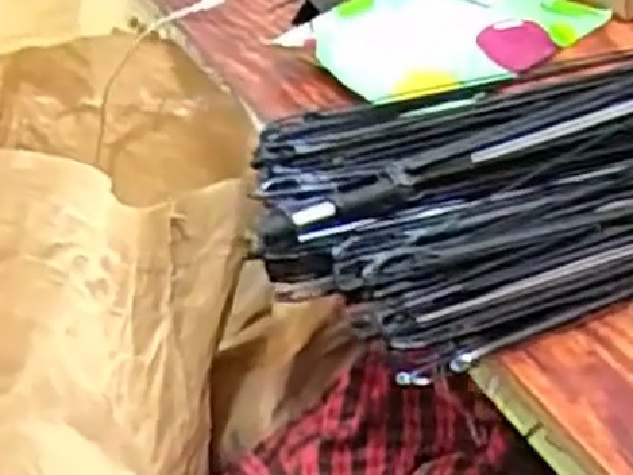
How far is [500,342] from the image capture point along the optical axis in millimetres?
447

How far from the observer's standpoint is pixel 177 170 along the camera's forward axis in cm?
107.5

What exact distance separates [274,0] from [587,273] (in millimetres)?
501

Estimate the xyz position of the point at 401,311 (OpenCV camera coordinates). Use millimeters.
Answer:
(36, 31, 441)

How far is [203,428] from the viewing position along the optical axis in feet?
2.68

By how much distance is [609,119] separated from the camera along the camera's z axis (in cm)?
52.1

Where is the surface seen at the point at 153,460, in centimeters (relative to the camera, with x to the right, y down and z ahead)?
(-11.9, 16.4, 78.9)

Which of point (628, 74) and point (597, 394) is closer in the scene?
point (597, 394)

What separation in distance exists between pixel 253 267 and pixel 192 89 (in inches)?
7.92

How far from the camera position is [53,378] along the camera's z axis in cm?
85.5

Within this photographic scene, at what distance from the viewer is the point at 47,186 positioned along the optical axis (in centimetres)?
78.2

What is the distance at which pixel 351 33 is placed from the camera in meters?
0.76

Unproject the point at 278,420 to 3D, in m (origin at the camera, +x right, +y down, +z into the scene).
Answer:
(-0.028, 0.142, 0.819)

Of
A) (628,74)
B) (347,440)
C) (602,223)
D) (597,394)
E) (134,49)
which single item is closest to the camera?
(597,394)

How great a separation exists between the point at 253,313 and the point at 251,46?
425mm

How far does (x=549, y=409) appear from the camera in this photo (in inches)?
16.50

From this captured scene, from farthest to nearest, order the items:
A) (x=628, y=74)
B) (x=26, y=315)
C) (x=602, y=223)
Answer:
(x=26, y=315) → (x=628, y=74) → (x=602, y=223)

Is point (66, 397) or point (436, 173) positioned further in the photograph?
point (66, 397)

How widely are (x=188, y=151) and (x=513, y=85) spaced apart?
55.0cm

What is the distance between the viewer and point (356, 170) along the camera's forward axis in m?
0.52

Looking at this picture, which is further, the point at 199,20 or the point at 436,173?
the point at 199,20

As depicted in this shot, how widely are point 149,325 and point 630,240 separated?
0.38 metres

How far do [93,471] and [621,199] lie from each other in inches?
20.94
